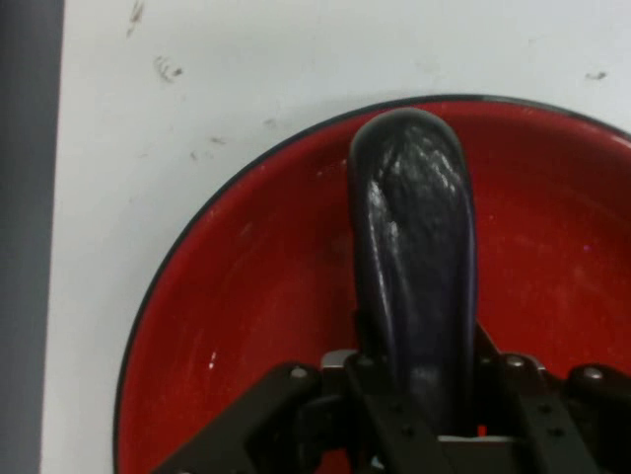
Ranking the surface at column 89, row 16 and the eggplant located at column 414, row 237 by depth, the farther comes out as the surface at column 89, row 16.
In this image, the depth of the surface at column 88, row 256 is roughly 11.2in.
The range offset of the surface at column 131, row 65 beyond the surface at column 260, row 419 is 7.0in.
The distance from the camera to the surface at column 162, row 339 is 9.3in.
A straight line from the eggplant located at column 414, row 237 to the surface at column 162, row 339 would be 4.8in long.
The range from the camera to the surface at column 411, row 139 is 6.5in.
